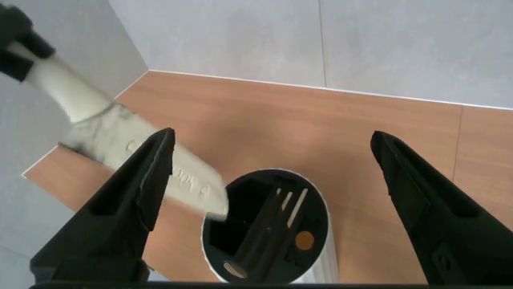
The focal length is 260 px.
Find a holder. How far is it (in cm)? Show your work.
Pixel: (265, 233)
Edges: (203, 226), (328, 226)
Size in the image = 328 - 203 = 125 px
Physical size ≈ 14.2 cm
Distance from the camera = focal length * physical size / size in the image = 260 * 14.2 / 125 = 29.5 cm
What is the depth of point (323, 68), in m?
0.719
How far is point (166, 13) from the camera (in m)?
0.868
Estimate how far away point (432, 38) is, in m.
0.538
